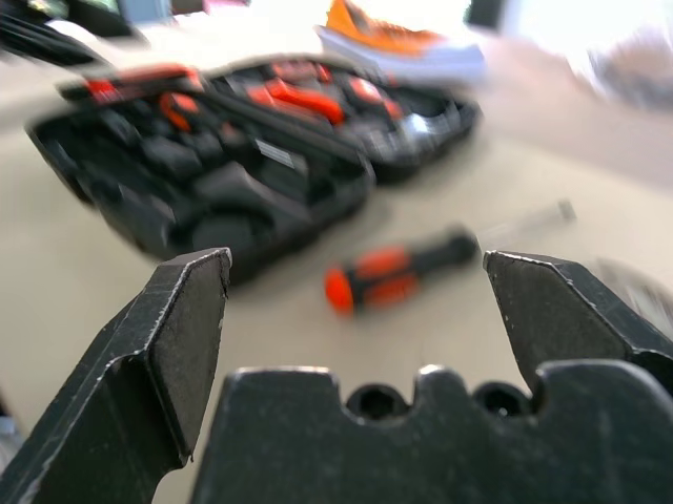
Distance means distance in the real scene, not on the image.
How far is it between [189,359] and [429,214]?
215 mm

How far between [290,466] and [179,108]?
1.122 ft

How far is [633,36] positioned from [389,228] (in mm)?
462

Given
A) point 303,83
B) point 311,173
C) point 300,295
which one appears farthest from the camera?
point 303,83

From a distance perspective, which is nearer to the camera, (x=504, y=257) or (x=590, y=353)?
(x=590, y=353)

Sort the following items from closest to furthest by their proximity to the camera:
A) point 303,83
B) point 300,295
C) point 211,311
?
1. point 211,311
2. point 300,295
3. point 303,83

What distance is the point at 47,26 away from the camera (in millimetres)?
293

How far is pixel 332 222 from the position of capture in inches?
9.28

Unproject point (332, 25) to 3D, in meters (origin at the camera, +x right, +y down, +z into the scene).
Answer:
(0.004, -0.291, 0.532)

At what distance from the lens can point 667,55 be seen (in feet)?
1.541

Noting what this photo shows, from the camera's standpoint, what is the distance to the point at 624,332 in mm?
60

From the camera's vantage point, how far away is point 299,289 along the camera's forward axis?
20.9 cm

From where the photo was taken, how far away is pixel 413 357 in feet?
0.582

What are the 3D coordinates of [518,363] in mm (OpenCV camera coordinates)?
(40, 24, 87)

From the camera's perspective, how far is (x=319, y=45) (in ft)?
1.782

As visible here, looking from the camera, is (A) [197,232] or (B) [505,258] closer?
(B) [505,258]

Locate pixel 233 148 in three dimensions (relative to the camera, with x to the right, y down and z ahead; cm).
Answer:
(-6.8, -7.3, 29.5)

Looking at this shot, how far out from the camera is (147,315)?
0.064 metres

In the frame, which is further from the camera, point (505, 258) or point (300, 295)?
point (300, 295)

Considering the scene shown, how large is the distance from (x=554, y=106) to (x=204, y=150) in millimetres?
362

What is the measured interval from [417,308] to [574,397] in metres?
0.151

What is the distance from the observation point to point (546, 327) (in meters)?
0.077

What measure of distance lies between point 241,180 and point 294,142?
5.6cm
